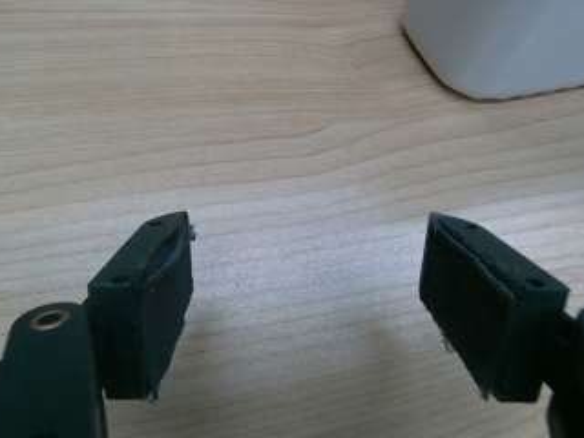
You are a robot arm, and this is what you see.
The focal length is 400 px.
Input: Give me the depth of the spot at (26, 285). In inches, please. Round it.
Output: 4 in
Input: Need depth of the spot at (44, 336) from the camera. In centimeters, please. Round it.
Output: 6 cm
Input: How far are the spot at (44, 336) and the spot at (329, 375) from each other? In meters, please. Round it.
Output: 0.07 m
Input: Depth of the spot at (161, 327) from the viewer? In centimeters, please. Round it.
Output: 8 cm
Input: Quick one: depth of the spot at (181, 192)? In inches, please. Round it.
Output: 5 in
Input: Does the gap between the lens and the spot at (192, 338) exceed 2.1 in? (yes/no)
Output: yes
